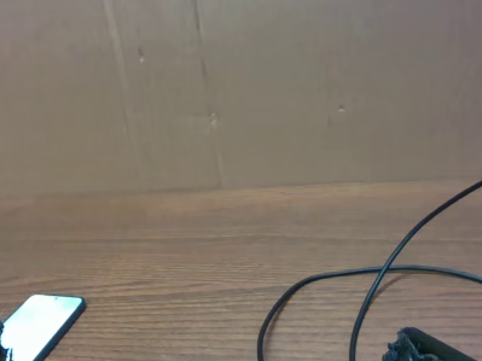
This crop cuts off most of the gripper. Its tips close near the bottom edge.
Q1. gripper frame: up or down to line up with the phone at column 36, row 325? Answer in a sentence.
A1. Move down.

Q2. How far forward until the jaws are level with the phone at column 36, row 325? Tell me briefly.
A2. Approx. 23.5 centimetres.

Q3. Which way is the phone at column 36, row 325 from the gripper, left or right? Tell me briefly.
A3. My answer: left.

